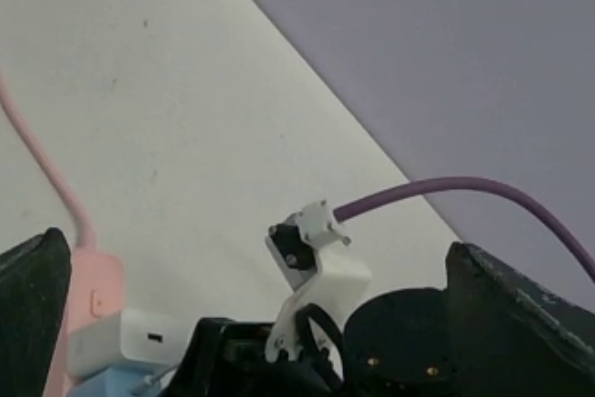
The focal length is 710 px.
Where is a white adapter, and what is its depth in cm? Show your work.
Position in the image: (132, 338)
Edges: (124, 309), (130, 365)
Size in the image = √((130 − 124)² + (365 − 309)²) = 56 px
True size ≈ 3.3 cm
Distance = focal length × true size ÷ size in the image = 710 × 3.3 ÷ 56 = 41.8 cm
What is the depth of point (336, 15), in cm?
82.2
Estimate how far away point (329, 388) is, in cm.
33.8
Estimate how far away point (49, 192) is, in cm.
51.6
